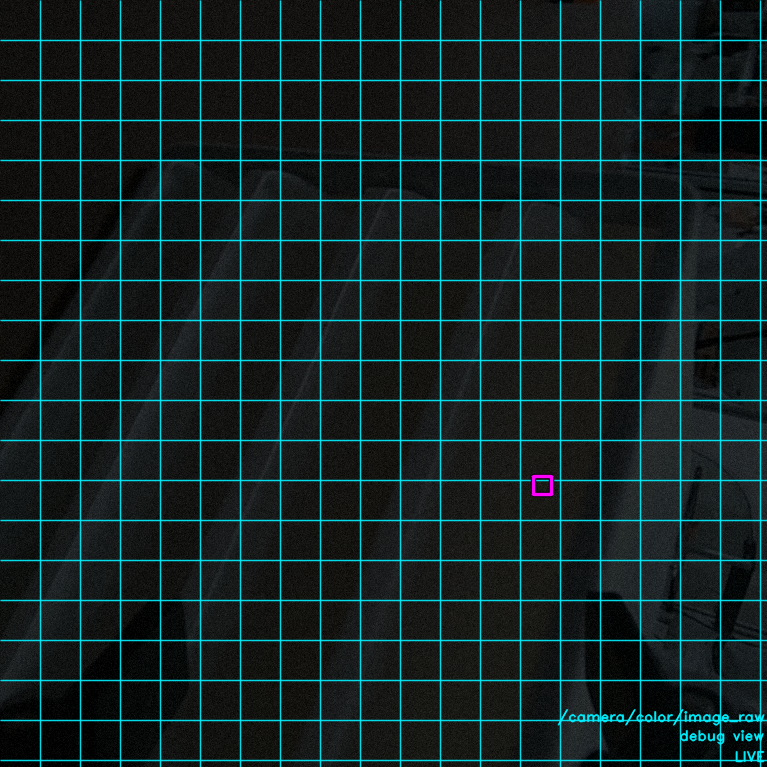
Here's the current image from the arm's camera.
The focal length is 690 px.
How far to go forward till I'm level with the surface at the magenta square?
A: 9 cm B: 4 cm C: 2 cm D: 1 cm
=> A
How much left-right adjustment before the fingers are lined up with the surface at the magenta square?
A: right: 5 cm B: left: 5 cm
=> A
